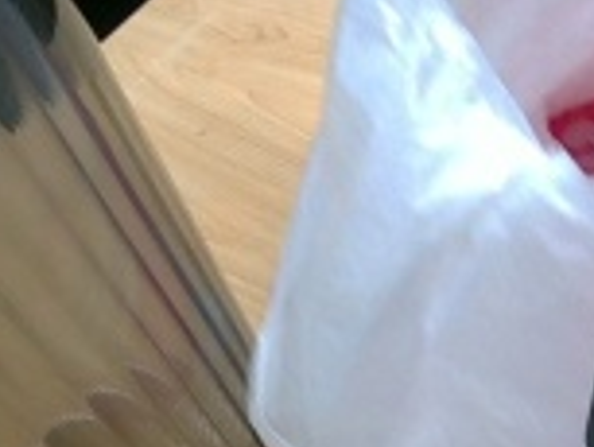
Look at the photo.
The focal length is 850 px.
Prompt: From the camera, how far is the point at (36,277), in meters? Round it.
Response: Depth: 0.17m.

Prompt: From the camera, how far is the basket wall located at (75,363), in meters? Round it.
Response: Depth: 0.18m.

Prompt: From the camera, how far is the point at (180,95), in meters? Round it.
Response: Depth: 0.55m.

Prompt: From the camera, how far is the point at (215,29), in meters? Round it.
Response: Depth: 0.60m.

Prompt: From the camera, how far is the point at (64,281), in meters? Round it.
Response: Depth: 0.17m.

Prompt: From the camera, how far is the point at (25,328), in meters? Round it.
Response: Depth: 0.17m.

